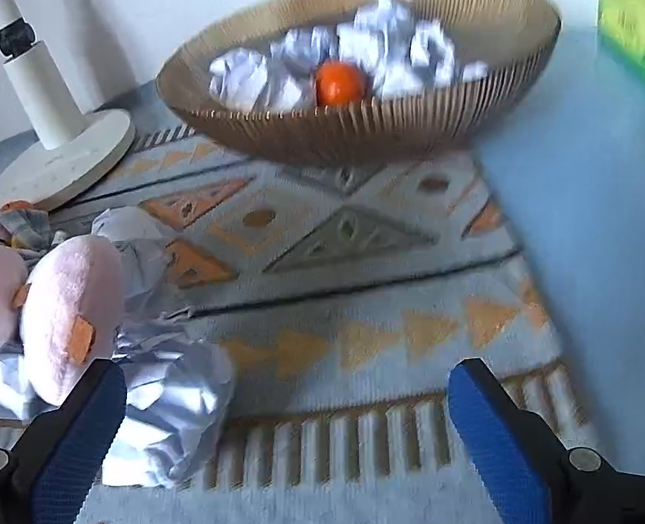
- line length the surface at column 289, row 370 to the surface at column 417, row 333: 55 mm
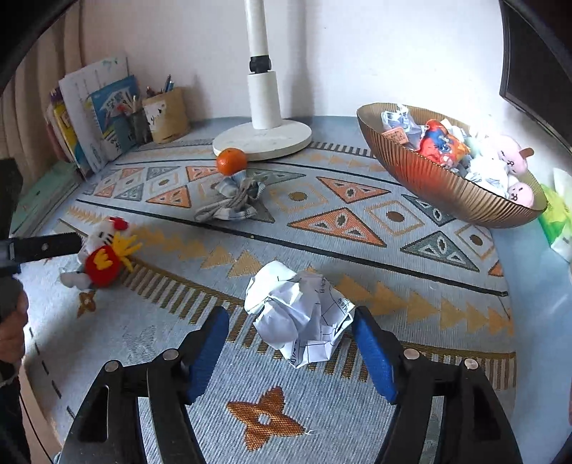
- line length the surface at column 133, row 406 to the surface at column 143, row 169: 403 mm
